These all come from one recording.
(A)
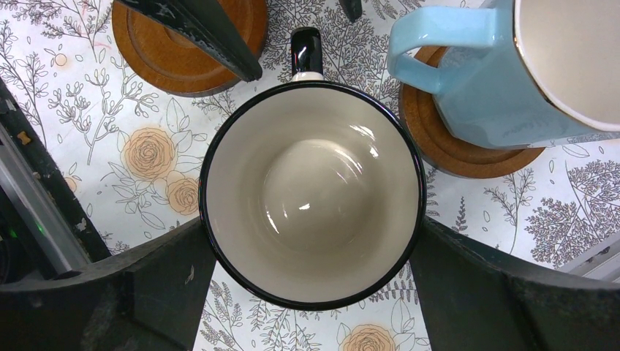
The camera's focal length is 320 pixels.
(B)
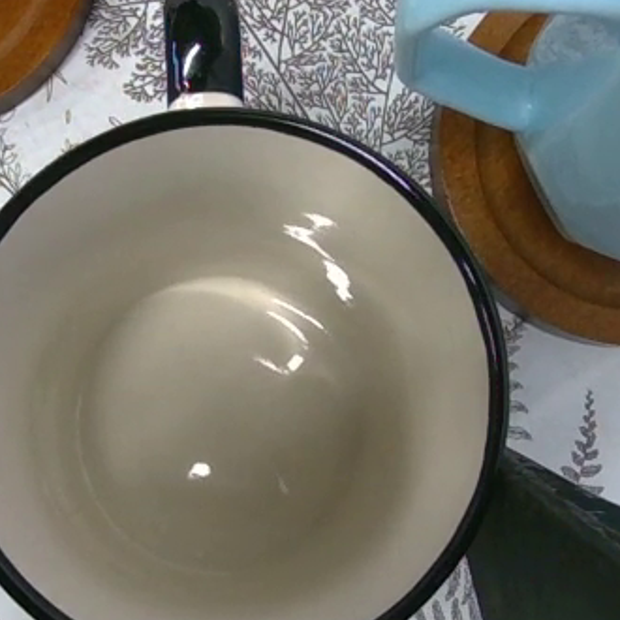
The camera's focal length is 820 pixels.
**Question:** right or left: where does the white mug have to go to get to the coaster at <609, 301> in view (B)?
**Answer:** Right.

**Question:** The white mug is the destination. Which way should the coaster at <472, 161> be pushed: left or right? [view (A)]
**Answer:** Left.

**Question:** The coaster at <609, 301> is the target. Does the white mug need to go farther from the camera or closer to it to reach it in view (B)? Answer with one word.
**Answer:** Farther.

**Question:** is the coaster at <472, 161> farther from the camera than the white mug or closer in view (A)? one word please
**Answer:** Farther.

